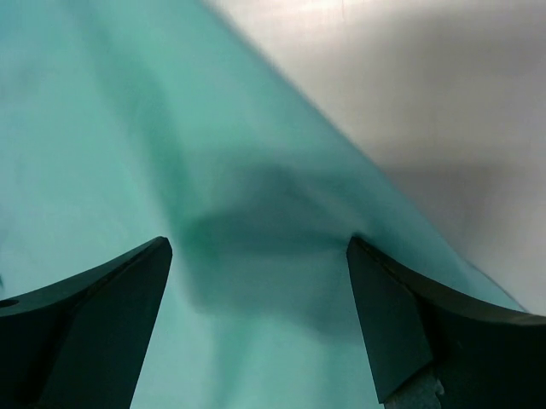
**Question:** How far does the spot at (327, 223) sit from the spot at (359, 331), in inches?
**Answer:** 2.5 in

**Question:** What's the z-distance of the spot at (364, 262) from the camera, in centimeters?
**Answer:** 12.8 cm

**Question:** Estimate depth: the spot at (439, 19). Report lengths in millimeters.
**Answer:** 102 mm

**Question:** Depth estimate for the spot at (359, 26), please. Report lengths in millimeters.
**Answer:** 109 mm

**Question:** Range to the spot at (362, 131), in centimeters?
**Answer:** 12.4 cm

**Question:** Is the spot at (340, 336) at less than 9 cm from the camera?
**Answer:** no

